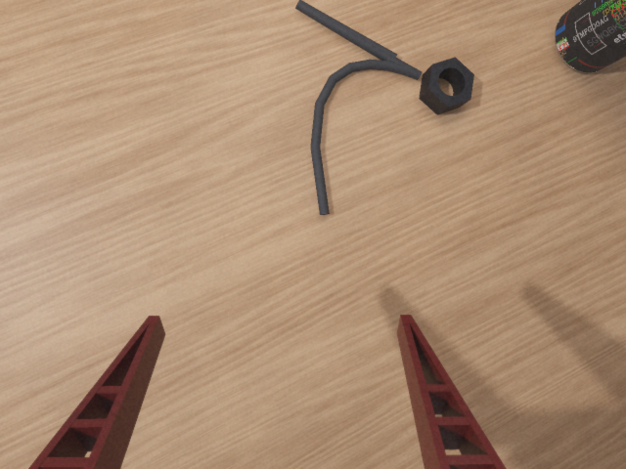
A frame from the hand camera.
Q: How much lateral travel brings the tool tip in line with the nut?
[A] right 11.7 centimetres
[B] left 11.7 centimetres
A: [A] right 11.7 centimetres
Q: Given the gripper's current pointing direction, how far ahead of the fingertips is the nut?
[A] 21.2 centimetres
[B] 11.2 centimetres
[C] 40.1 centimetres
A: [A] 21.2 centimetres
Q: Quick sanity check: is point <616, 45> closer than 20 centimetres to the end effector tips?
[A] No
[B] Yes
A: [A] No
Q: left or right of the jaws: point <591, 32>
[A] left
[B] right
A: [B] right
